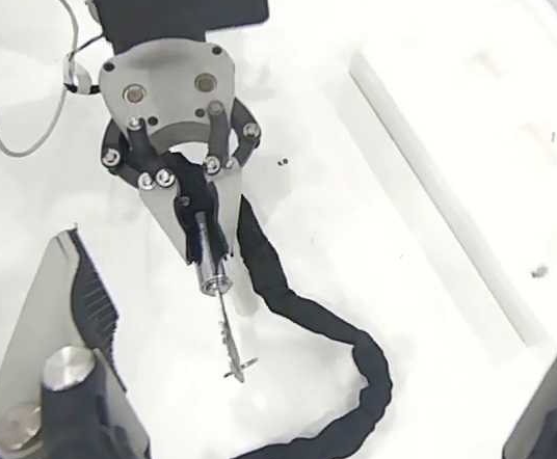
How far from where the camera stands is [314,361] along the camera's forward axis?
40.5cm

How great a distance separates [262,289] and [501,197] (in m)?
0.215

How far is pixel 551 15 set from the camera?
429mm

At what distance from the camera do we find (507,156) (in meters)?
0.414

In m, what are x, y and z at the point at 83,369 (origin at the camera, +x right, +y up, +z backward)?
(-0.033, -0.023, -0.089)

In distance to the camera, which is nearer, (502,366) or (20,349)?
(20,349)

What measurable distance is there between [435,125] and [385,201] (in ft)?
0.269

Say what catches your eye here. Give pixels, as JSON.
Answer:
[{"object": "black chain", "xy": [373, 376]}]

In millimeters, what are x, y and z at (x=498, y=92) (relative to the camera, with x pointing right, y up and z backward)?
(200, 127, -430)

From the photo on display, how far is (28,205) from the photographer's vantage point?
44.3cm

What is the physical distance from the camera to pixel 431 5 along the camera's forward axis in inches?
18.96

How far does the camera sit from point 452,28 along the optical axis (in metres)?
0.444

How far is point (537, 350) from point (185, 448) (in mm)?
296

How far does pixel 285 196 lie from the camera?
0.441 m

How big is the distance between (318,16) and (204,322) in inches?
12.26

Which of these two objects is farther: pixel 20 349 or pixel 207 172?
pixel 207 172

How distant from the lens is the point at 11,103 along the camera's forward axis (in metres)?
0.465
